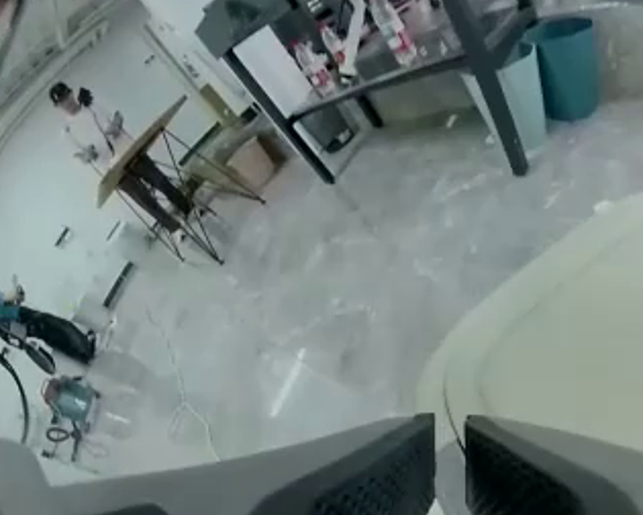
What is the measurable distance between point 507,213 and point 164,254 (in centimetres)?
326.9

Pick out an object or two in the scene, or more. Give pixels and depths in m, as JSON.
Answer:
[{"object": "blue bin", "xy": [568, 66], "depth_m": 0.599}]

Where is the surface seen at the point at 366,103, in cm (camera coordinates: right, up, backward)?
(19.7, 83.4, -159.9)

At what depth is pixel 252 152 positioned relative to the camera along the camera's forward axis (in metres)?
2.263

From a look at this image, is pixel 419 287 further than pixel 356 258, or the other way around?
pixel 356 258

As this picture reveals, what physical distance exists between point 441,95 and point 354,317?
1.058 m

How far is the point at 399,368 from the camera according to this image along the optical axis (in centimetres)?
69.1

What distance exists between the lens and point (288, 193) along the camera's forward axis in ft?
6.096

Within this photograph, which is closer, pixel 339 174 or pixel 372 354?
pixel 372 354

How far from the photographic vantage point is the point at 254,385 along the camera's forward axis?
3.411ft

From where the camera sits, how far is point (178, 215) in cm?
308.0

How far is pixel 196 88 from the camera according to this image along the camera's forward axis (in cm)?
503.0

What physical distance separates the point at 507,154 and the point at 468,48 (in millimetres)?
314

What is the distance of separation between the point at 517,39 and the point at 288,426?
1.264m

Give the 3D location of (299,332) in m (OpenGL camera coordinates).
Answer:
(-0.079, -0.239, -1.032)

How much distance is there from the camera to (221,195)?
3.023 m

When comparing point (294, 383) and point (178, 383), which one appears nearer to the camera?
point (294, 383)

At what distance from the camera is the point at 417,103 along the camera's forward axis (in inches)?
53.94
